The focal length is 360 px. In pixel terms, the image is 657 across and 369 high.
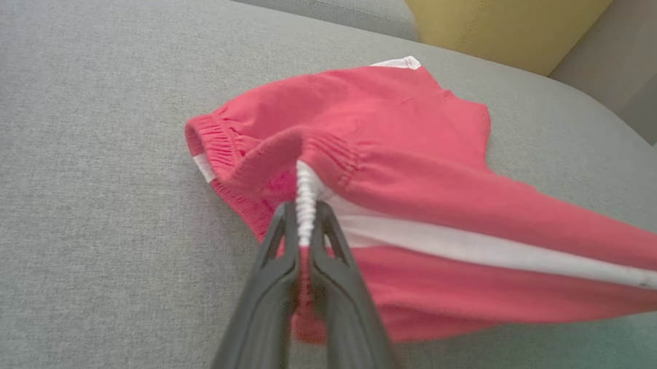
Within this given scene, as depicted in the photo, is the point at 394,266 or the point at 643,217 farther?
the point at 643,217

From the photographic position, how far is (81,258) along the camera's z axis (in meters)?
0.174

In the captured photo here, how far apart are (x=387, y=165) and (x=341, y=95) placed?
0.609ft

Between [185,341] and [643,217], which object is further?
[643,217]

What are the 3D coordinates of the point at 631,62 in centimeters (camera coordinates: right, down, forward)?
(60.8, -24.6, 72.9)

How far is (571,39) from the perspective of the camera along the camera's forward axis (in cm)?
78.2

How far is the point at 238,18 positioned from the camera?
0.395 m

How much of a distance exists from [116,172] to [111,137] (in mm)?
30

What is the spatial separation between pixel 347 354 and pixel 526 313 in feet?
0.366

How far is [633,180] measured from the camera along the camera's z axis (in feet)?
1.493

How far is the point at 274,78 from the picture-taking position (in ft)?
1.054

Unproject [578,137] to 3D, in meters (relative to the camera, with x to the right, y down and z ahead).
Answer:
(0.325, -0.062, 0.477)

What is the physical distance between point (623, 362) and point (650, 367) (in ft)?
0.110

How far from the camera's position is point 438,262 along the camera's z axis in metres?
0.133

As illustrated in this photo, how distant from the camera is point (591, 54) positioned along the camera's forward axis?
2.595ft

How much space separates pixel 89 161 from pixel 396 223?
0.187 m

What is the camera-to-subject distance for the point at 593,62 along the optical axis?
2.591ft

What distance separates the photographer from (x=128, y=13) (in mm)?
325

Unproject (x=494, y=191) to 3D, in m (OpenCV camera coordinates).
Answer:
(0.068, 0.003, 0.149)

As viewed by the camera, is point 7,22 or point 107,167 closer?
point 107,167

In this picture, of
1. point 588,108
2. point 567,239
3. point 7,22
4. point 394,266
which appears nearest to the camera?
point 394,266

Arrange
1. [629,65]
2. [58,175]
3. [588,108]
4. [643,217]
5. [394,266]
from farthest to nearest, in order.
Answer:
1. [629,65]
2. [588,108]
3. [643,217]
4. [58,175]
5. [394,266]

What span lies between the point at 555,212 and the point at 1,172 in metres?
0.280
